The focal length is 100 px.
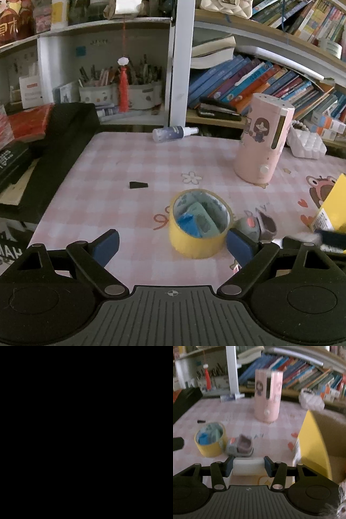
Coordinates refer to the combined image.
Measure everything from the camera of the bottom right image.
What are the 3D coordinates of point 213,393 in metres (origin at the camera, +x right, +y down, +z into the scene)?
(-0.275, -0.239, 0.525)

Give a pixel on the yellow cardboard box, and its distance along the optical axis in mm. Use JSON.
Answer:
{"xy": [314, 441], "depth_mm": 127}

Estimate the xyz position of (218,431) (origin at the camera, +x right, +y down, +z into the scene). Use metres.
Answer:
(-0.106, -0.004, 0.247)

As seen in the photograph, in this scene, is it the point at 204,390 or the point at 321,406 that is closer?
the point at 321,406

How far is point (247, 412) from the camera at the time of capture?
370 millimetres

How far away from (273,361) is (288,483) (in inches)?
20.63

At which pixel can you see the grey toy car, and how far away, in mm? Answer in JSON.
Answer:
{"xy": [240, 446], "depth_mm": 200}

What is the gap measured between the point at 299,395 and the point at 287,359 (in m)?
0.203

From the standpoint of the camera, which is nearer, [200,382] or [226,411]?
[226,411]

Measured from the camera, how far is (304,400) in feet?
1.321

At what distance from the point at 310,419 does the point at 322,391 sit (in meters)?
0.443

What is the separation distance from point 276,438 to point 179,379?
0.717m

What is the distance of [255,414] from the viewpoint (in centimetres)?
33.8

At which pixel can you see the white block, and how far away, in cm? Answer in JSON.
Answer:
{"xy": [248, 466], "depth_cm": 12.0}

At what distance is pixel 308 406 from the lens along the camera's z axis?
402 mm

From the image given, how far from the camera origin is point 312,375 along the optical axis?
43.5 cm

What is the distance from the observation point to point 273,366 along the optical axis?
0.432 metres

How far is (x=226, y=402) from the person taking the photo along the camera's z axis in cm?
43.7

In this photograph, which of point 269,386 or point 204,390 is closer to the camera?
point 269,386

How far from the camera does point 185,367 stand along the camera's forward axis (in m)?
0.447

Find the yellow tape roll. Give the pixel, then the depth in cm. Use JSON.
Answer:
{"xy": [210, 440], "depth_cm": 22.3}
